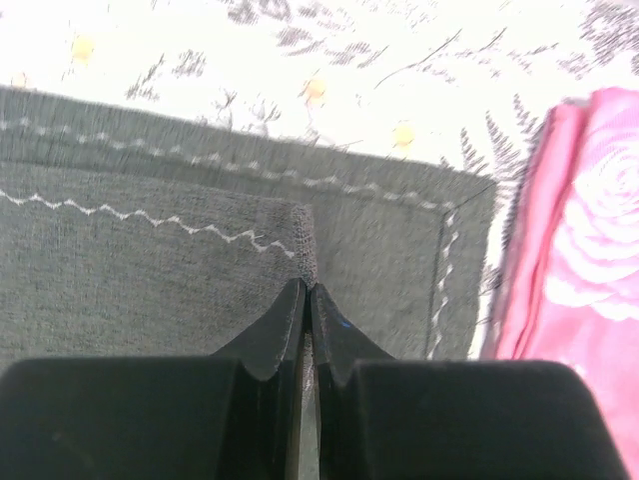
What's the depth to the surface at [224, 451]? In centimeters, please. Around 3.0 cm.
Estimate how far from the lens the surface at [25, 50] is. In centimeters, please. It's about 22.7 cm away.
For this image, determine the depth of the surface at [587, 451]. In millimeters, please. 29 mm or so.
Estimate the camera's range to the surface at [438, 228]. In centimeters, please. 22.6 cm or so.
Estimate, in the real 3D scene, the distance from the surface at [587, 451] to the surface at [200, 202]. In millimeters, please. ~213 mm
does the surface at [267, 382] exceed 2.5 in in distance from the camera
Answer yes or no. No
